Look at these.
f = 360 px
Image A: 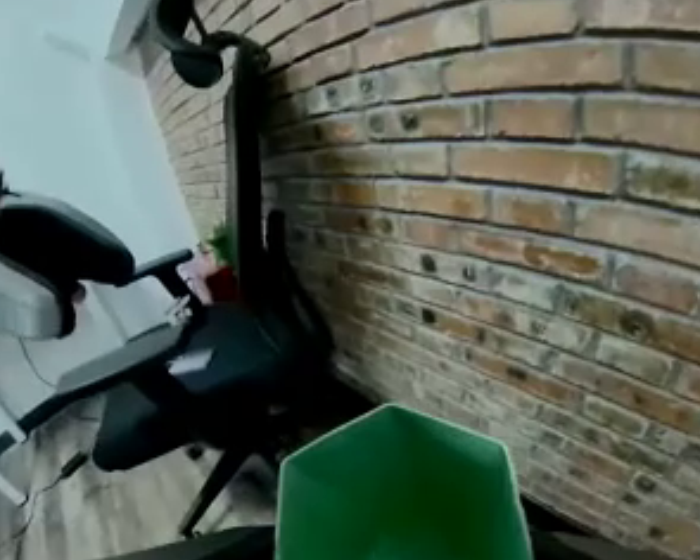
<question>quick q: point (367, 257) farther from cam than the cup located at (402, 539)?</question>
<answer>Yep</answer>
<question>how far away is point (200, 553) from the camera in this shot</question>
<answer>Around 57 mm.</answer>
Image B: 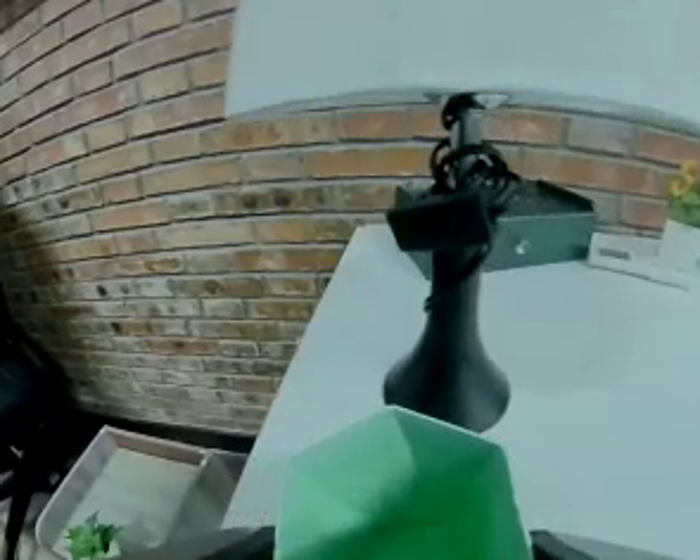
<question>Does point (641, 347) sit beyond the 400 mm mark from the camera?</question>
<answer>Nope</answer>
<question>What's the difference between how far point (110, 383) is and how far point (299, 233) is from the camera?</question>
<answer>Around 391 mm deeper.</answer>
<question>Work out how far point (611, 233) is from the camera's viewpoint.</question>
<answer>Close to 555 mm.</answer>
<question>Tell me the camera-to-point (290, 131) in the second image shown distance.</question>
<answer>Roughly 619 mm.</answer>
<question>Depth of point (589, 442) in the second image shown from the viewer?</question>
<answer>It's 198 mm away.</answer>
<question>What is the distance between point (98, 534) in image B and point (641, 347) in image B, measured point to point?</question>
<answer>approx 842 mm</answer>
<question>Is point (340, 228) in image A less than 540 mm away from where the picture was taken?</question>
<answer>Nope</answer>
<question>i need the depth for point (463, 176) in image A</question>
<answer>Point (463, 176) in image A sits about 518 mm away.</answer>
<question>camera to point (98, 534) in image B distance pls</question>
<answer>Estimated at 473 mm.</answer>
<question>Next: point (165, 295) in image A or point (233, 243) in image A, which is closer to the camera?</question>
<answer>Pretty sure it's point (233, 243) in image A.</answer>
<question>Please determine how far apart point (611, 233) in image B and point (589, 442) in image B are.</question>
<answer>Approximately 509 mm.</answer>
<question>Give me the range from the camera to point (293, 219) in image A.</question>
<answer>Approximately 971 mm.</answer>
